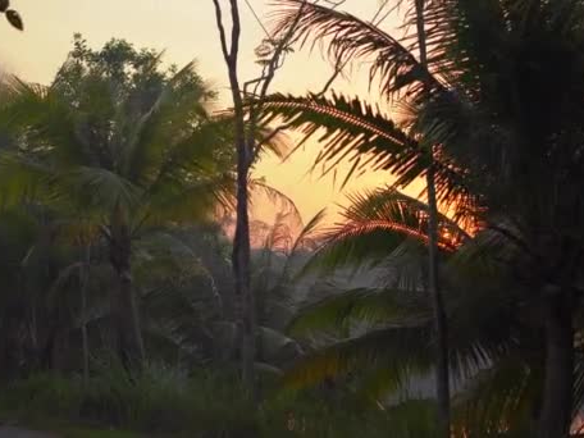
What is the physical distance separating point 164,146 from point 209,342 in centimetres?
750

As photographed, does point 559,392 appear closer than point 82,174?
Yes

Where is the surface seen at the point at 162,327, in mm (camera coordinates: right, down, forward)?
(-2744, 2285, 26599)

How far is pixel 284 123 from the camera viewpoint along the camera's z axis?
11.2 metres

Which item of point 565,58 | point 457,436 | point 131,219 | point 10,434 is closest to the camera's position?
point 565,58

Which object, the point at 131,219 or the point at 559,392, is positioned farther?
the point at 131,219

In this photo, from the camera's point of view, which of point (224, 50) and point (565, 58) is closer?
point (565, 58)

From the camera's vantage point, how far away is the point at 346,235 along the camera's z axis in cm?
1383

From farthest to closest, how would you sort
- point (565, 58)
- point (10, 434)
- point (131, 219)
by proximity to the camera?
point (131, 219)
point (10, 434)
point (565, 58)

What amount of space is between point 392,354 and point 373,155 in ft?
10.2

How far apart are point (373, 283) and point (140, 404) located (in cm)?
380

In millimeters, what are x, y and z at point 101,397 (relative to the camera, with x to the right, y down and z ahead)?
(-2678, 2515, 17740)

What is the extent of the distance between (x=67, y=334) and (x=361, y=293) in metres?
12.8

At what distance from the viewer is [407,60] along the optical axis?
1102 cm

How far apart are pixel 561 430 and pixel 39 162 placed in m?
11.1

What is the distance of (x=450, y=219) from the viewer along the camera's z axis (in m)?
12.7

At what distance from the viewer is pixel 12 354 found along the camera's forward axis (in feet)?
85.2

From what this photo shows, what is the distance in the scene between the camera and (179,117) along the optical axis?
19441 millimetres

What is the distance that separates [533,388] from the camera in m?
13.2

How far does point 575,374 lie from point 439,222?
211cm

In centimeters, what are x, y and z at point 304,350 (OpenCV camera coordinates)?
(24, 257, 2462)

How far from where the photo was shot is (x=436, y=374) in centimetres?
1307

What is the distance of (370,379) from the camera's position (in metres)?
14.3
